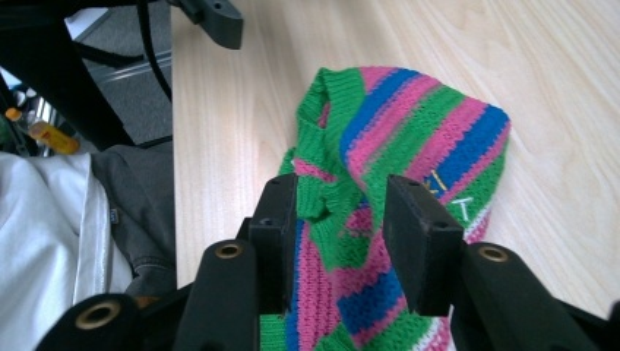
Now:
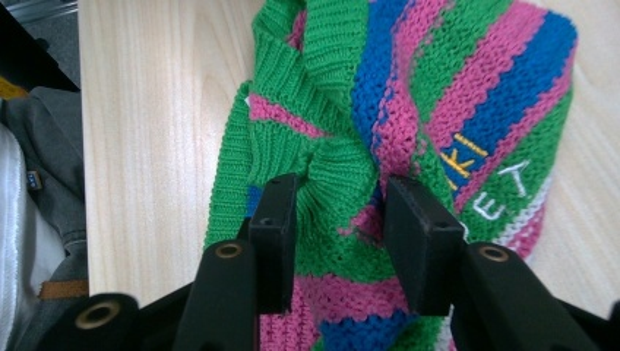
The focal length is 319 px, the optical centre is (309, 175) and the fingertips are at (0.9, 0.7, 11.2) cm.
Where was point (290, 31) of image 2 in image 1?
[320, 114]
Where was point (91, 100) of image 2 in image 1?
[180, 156]
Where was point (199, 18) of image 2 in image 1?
[257, 102]
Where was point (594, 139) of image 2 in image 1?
[531, 188]
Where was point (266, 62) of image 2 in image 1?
[305, 137]
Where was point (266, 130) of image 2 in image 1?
[305, 181]
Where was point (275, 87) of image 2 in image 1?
[310, 153]
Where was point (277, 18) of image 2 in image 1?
[312, 106]
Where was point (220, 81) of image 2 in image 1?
[271, 145]
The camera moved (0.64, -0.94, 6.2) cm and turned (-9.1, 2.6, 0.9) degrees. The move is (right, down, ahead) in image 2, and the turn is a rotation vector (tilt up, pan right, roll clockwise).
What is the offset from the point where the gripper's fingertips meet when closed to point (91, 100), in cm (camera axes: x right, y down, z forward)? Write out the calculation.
In image 1: (180, 156)
Lens distortion: small
With the camera's turn undone = (180, 156) rotated by (9.1, -2.6, -0.9) degrees = (159, 106)
Parallax in x = 159 − 91 = 68 px
Pixels from centre = 159 − 309 = -150 px
Depth = (focal length × move right − pixels from centre × move ahead) ÷ parallax = (319 × 0.64 − (-150) × 6.2) ÷ 68 = (204.16 − (-930)) ÷ 68 = 1134.16 ÷ 68 = 16.7 cm
Right of the camera ≈ -11.6 cm
Down from the camera ≈ -4.0 cm
From the fingertips = (right, down, depth) − fingertips = (-11.6, -4.0, 16.7) − (0.9, 0.7, 11.2) = (-12.5, -4.7, 5.5) cm
Between the fingers? no
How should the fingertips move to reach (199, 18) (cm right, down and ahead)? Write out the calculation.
In image 1: (257, 102)
Lens distortion: small
With the camera's turn undone = (257, 102) rotated by (9.1, -2.6, -0.9) degrees = (237, 46)
Parallax in x = 237 − 199 = 38 px
Pixels from centre = 237 − 309 = -72 px
Depth = (focal length × move right − pixels from centre × move ahead) ÷ parallax = (319 × 0.64 − (-72) × 6.2) ÷ 38 = (204.16 − (-446.4)) ÷ 38 = 650.56 ÷ 38 = 17.1 cm
Right of the camera = (x − centre x) × depth ÷ focal length = (199 − 309) × 17.1 ÷ 319 = -5.9 cm
Down from the camera = (y − centre y) × depth ÷ focal length = (18 − 175) × 17.1 ÷ 319 = -8.4 cm
From the fingertips = (right, down, depth) − fingertips = (-5.9, -8.4, 17.1) − (0.9, 0.7, 11.2) = (-6.8, -9.1, 5.9) cm
Between the fingers? no
